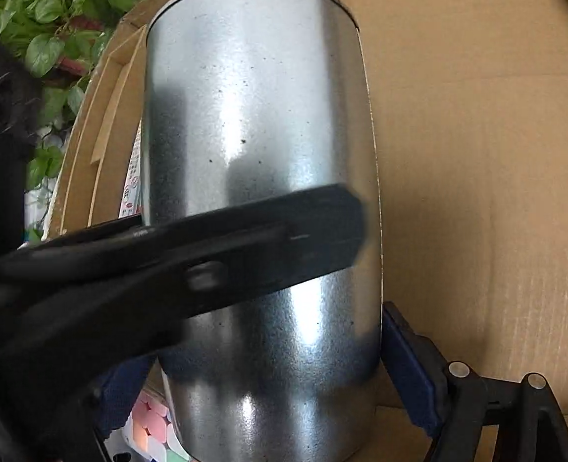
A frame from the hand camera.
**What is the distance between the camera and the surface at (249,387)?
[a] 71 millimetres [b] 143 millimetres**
a

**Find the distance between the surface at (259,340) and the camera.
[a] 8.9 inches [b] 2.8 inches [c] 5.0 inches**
b

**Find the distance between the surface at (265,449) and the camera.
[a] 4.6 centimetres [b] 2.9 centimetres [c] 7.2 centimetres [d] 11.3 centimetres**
c

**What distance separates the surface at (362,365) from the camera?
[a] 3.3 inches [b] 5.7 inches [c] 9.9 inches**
a

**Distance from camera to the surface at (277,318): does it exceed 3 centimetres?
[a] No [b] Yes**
b

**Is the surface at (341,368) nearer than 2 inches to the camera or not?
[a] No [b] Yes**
a

